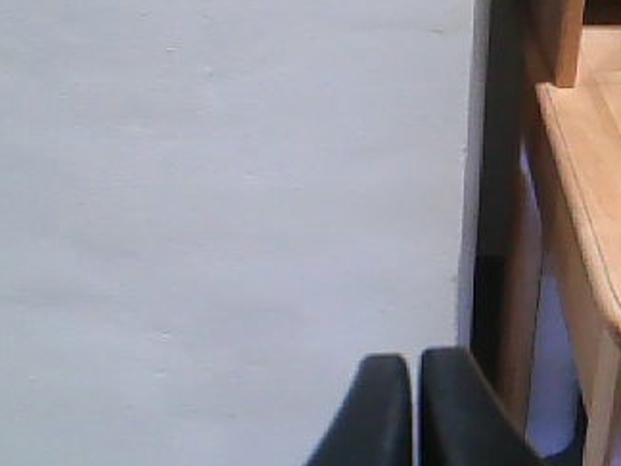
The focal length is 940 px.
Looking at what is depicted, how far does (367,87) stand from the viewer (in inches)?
28.50

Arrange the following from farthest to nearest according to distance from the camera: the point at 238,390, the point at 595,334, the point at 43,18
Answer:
the point at 238,390 → the point at 43,18 → the point at 595,334

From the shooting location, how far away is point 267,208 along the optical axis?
789mm

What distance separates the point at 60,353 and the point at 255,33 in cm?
35.8

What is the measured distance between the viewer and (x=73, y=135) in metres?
0.77

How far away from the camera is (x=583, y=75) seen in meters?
0.73

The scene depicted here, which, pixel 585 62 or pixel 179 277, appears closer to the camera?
pixel 585 62

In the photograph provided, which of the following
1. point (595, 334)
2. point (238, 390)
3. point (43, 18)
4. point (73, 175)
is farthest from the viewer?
point (238, 390)

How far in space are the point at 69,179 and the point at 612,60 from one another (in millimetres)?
453

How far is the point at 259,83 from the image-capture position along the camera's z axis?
0.73 meters

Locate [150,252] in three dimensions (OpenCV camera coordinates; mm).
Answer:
(-134, 16, 822)

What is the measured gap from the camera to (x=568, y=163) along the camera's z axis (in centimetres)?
61.2

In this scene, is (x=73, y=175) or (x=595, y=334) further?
(x=73, y=175)

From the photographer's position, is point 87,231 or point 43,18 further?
point 87,231

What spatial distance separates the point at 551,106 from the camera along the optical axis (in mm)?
691

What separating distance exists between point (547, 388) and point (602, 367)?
0.56 meters

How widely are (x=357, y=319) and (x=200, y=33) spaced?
0.28 meters

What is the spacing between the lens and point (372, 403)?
0.337 ft

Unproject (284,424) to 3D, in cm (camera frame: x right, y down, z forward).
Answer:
(-2.3, 17.9, 90.7)

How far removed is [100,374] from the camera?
0.90 meters

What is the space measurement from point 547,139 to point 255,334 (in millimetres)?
325

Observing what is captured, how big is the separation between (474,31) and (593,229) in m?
0.22

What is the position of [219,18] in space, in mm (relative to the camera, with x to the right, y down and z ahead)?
(-67, -159, 709)
